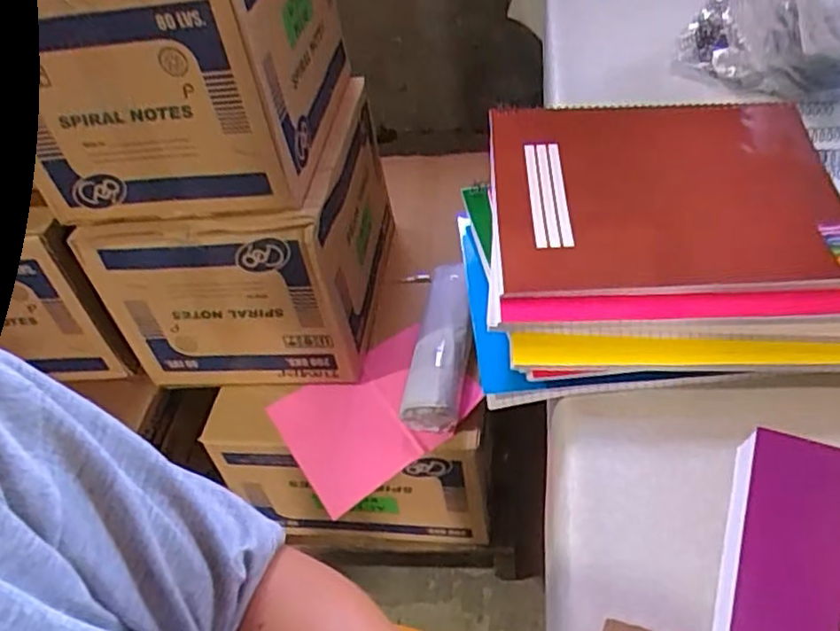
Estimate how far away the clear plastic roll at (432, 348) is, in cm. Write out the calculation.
Endpoints: (455, 263), (425, 431)
Physical size ~ 25.0 cm
Size in the image = sqrt((455 - 425)**2 + (431 - 263)**2) = 171 px
Focal length ~ 680 px
Depth = focal length * physical size / size in the image = 680 * 25.0 / 171 = 99.4 cm
